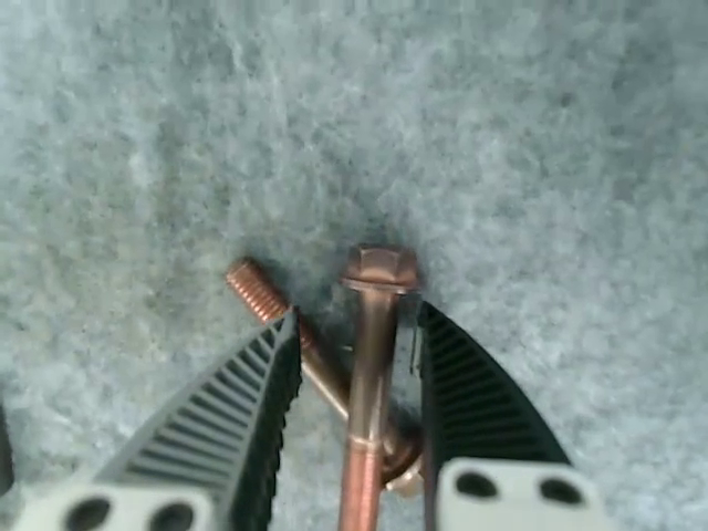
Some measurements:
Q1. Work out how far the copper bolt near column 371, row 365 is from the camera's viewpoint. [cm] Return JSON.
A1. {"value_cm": 12.3}

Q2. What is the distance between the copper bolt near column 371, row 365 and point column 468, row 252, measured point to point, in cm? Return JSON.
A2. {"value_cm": 3.6}

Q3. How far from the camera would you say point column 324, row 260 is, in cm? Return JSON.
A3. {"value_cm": 12.7}

